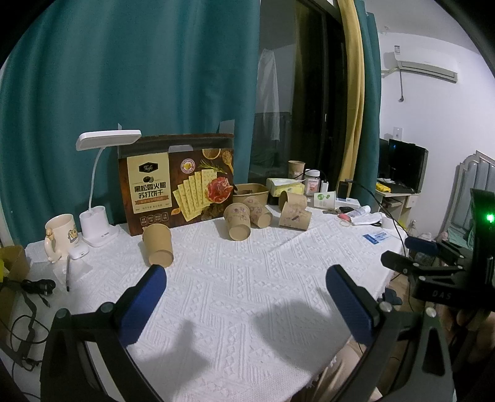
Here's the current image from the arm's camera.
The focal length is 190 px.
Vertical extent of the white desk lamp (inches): 11
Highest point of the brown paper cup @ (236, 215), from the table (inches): 3
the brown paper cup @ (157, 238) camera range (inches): 14
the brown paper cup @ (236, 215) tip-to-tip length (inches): 4
